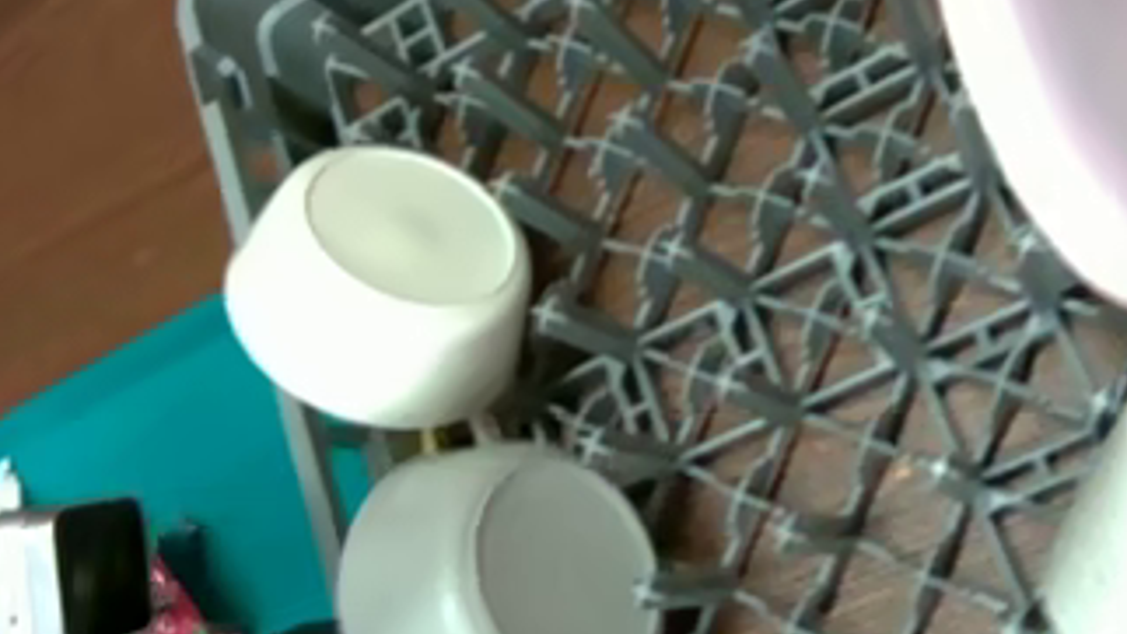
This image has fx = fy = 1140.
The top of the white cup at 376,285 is 5.2 inches above the work surface.
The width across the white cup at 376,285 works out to 4.1 inches.
